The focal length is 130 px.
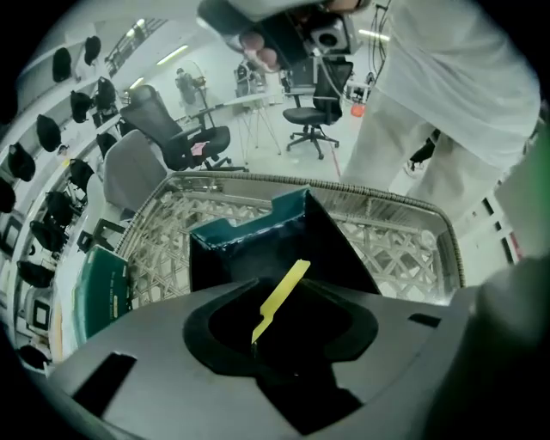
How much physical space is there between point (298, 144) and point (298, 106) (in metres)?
0.473

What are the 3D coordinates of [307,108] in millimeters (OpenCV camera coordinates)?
(345, -1244, 1184)

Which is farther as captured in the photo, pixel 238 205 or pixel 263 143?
pixel 263 143

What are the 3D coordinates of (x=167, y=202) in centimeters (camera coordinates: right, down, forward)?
(-24.1, -3.6, 23.4)

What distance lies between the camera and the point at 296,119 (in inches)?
41.81

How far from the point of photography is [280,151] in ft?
4.910

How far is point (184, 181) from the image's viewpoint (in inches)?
11.00

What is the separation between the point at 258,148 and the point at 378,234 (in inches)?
69.77

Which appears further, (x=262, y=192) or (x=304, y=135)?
(x=304, y=135)

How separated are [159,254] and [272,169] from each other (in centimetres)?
129.8

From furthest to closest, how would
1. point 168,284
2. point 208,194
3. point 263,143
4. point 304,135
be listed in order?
1. point 263,143
2. point 304,135
3. point 208,194
4. point 168,284

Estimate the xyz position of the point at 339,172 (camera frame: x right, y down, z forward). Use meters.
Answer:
(0.645, -0.480, 1.224)

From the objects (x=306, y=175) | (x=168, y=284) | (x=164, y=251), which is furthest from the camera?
(x=306, y=175)

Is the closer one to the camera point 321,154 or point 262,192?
point 262,192

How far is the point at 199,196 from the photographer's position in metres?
0.237

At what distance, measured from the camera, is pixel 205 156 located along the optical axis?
82.9cm

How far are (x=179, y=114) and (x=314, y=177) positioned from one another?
5.455m

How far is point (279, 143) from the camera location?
1.603m

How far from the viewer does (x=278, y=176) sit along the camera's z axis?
0.695 ft

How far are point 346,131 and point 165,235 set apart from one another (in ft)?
8.305

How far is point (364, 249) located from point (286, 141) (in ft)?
6.047

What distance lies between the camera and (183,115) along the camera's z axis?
3.281 metres

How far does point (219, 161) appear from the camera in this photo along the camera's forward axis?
133.1cm
